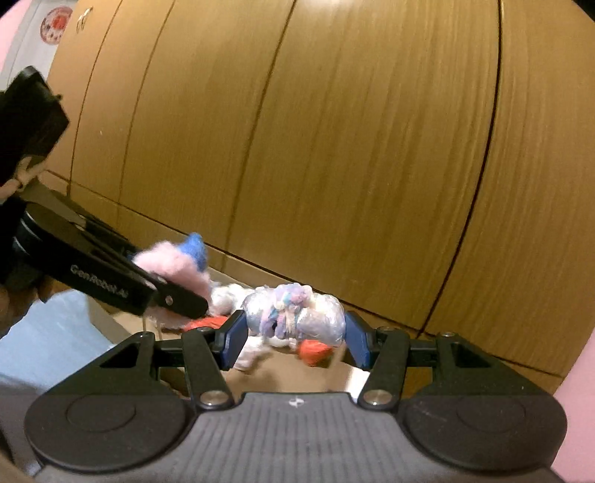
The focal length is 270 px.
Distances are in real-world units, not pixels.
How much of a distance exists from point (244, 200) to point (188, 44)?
34.8 cm

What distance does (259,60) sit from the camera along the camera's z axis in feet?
1.184

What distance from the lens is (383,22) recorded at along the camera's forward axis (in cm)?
28.3

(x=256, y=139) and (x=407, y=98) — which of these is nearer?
(x=407, y=98)

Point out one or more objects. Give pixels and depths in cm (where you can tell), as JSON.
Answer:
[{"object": "light blue cloth", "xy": [48, 334]}, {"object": "pink toy", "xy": [175, 268], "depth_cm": 16.7}]

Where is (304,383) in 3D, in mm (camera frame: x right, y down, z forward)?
(9, 167, 319)

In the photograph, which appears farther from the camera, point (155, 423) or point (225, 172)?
point (225, 172)

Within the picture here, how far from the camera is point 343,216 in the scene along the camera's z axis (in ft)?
1.206

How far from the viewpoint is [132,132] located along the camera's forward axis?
19.06 inches

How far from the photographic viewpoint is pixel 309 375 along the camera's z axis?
0.337m

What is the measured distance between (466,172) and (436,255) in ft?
0.379

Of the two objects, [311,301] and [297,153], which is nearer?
[311,301]

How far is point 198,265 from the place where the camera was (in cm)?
19.0

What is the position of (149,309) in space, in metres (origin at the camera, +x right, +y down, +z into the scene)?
(-0.077, 0.031, 0.130)

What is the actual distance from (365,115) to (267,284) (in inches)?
11.29

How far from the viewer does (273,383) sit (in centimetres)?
30.7

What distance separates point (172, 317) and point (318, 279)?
270 mm

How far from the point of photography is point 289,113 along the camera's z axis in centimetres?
36.5
